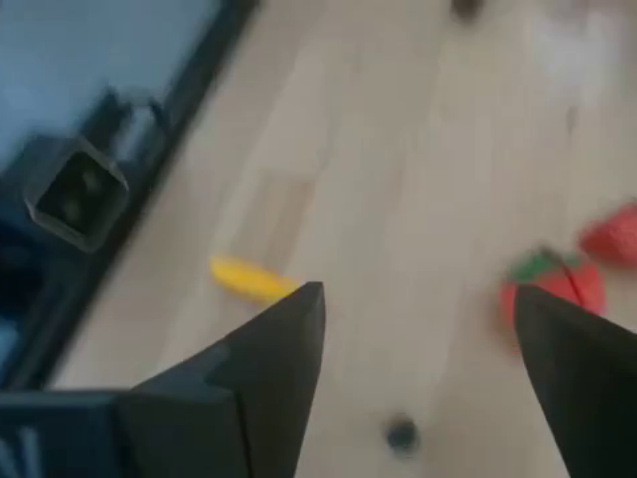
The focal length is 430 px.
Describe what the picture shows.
A blurry view past dark gripper jaws shows a pale wooden surface with a long yellow object, two red fruit-like objects and a small dark round object, with dark equipment at the left.
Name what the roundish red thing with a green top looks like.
a strawberry or tomato
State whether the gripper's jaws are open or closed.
The gripper's jaws are open.
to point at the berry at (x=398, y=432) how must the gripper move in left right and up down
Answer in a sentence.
Move 4 mm left and 103 mm down to align with the berry at (x=398, y=432).
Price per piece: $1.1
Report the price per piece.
The price per piece is $1.1.
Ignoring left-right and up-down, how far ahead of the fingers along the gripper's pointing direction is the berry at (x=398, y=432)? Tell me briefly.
Roughly 63 mm ahead of the tips.
